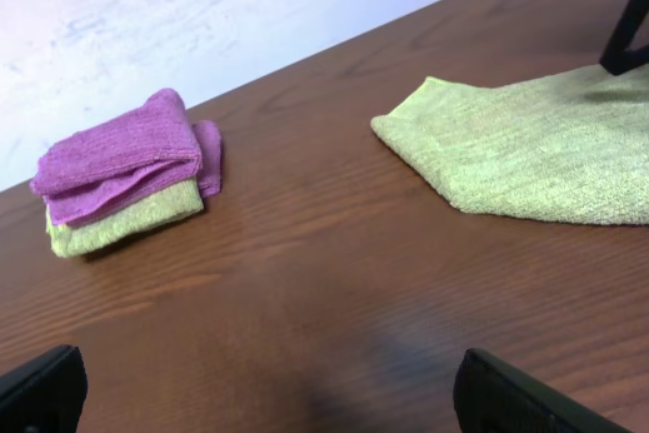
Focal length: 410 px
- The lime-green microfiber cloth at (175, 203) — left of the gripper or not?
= yes
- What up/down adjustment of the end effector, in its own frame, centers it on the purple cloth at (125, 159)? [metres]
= down by 0.034
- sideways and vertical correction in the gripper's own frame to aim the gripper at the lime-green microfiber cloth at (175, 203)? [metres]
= left by 0.084 and down by 0.077
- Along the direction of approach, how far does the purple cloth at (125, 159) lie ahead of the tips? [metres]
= 0.272
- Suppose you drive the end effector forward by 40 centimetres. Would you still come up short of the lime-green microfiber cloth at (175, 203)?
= no
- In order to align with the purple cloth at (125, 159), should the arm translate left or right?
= left
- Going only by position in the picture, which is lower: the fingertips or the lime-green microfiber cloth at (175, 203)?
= the fingertips
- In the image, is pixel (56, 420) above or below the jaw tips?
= below
